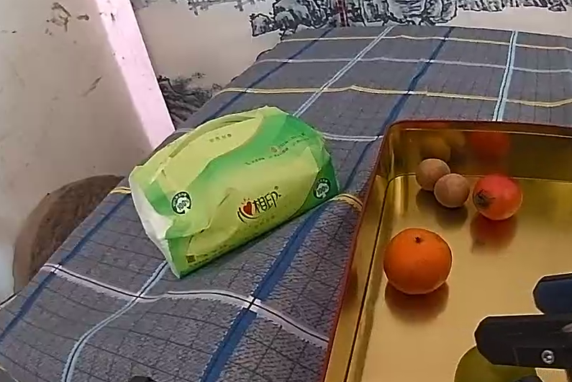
To slide the orange at x=416, y=259 toward the centre of the photo, which side of it should I push, left or right? right
Which side of the green tissue pack, right or left from the camera's view, is nearer to the orange at x=416, y=259 for a hand to reach in? right
When the wrist drifts left in the image from above the red fruit at x=496, y=194, is it going toward or away from the green tissue pack? toward
Suppose the planner flips the frame vertically. Which side, left or right, holds the red fruit at x=496, y=194? right
Moving your eyes downward from the top of the picture, which do you hit first: the green tissue pack or the orange at x=416, y=259? the green tissue pack
